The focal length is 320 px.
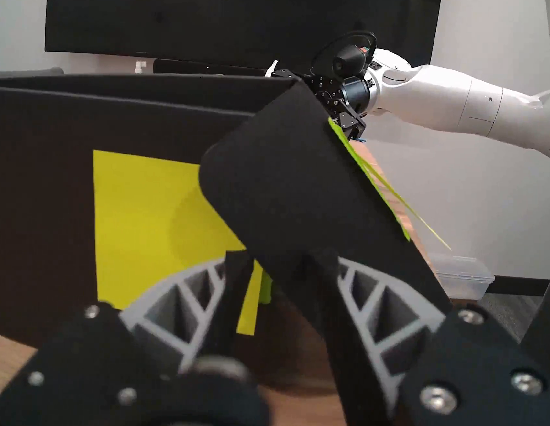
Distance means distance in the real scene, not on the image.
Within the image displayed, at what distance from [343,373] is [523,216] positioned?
1728mm

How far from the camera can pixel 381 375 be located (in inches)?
2.69

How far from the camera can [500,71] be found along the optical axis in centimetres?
110.8

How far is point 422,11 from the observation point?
0.998 meters

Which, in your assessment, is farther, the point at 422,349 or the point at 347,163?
the point at 347,163

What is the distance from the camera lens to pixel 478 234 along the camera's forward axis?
142.7cm

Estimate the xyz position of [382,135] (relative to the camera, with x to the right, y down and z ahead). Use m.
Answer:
(0.465, -0.325, 1.308)

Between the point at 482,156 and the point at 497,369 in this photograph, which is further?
the point at 482,156

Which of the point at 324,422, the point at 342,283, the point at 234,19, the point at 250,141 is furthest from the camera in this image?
the point at 234,19

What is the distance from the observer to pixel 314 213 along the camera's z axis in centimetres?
14.5

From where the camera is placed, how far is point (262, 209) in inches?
5.44

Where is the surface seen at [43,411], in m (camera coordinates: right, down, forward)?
(-0.043, 0.038, 0.052)

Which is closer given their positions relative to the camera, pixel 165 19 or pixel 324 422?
pixel 324 422

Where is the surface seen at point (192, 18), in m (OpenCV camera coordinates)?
(-0.325, -0.745, 1.107)

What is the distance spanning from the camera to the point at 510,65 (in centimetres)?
109.2

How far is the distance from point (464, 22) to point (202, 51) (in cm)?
105.2

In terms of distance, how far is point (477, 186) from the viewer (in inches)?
52.69

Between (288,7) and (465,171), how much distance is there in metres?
1.028

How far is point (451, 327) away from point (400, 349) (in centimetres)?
1.4

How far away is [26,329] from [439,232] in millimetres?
1572

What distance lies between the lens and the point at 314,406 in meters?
0.179

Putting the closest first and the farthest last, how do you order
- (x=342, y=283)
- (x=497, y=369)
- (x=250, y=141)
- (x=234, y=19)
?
(x=497, y=369) < (x=342, y=283) < (x=250, y=141) < (x=234, y=19)

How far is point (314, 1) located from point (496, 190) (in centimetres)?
114.6
